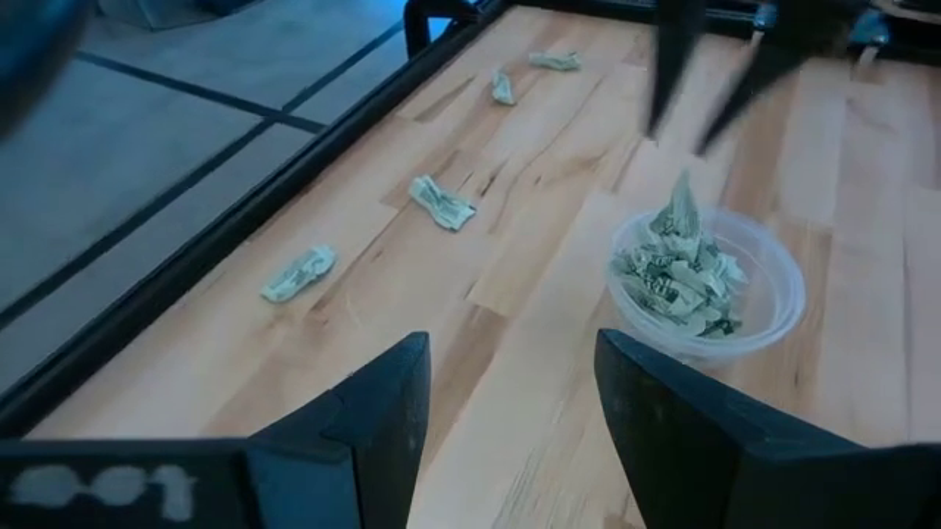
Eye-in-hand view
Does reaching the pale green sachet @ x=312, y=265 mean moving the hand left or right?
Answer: left
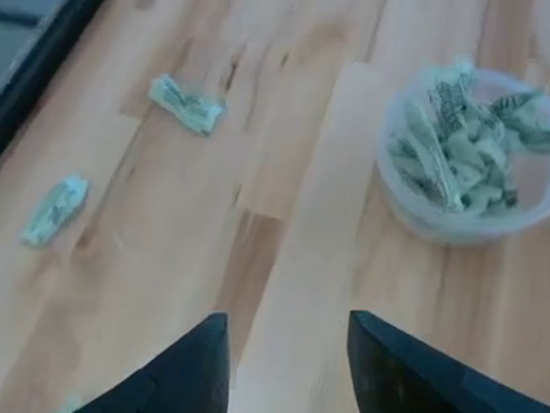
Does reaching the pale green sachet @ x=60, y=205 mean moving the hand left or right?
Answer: left
